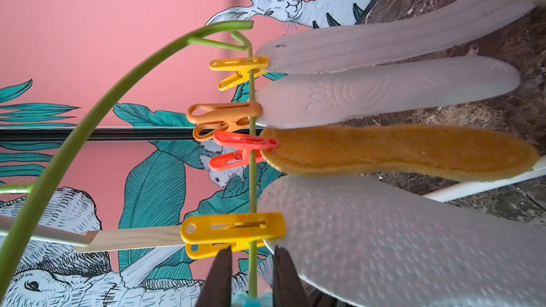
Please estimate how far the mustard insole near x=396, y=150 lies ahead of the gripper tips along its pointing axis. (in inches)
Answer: 3.5 inches
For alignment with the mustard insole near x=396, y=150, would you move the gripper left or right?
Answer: right
